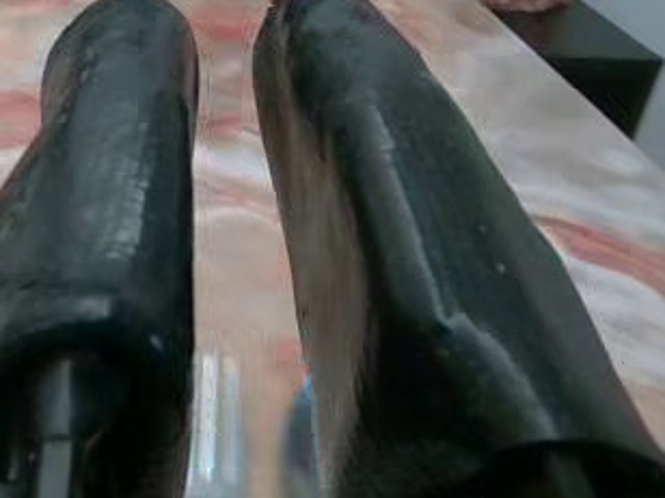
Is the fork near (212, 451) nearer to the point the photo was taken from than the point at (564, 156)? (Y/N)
Y.

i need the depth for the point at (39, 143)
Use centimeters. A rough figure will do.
7 cm from the camera.

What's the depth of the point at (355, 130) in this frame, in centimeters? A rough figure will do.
Its depth is about 7 cm.

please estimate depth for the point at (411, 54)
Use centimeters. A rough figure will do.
Somewhere near 9 cm.

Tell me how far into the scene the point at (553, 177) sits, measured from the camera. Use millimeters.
The depth is 425 mm.

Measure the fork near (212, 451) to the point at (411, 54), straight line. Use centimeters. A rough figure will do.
~18 cm

